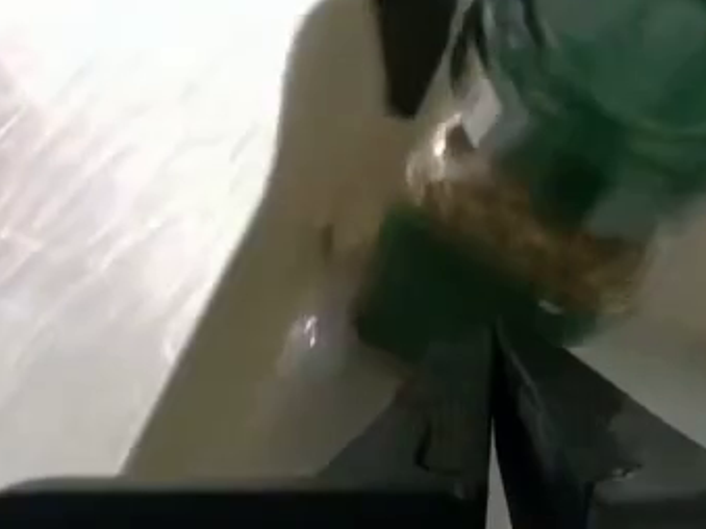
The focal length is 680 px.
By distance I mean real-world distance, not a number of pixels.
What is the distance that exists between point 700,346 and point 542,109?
0.437ft

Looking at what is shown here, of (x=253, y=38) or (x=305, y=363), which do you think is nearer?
(x=305, y=363)

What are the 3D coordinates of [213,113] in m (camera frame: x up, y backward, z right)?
(0.049, -0.222, -0.044)

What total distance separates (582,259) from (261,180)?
0.13 metres

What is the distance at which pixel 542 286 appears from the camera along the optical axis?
4.00 inches

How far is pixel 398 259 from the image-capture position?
4.76 inches

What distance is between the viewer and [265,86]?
0.752 feet

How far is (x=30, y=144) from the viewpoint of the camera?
0.21m

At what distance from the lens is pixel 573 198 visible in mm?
90

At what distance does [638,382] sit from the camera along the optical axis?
178mm

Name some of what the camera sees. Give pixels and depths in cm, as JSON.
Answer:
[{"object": "green lid", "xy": [617, 78], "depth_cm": 8.1}]

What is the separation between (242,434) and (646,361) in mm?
109

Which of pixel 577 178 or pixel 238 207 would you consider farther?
pixel 238 207

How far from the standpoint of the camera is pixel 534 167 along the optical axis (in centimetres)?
9.0

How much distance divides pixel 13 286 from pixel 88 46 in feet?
0.30

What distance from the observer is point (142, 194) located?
0.670 feet

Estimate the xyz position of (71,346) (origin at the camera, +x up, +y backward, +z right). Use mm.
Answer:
(-20, -180, -70)

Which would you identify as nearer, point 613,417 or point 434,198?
point 613,417
